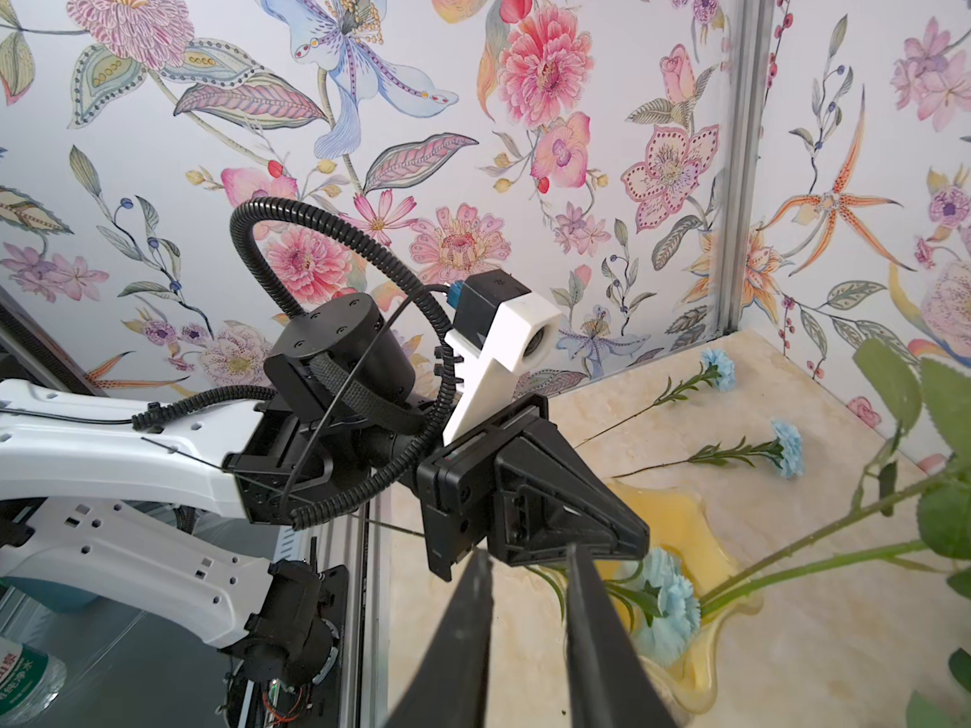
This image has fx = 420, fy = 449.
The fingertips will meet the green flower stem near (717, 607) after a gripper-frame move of 0.132 meters to the right, 0.199 meters down and 0.121 meters forward.
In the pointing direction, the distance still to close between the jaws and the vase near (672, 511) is 0.184 meters.
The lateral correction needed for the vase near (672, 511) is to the right.
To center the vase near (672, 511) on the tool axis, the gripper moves 0.116 meters to the right and 0.181 meters down.
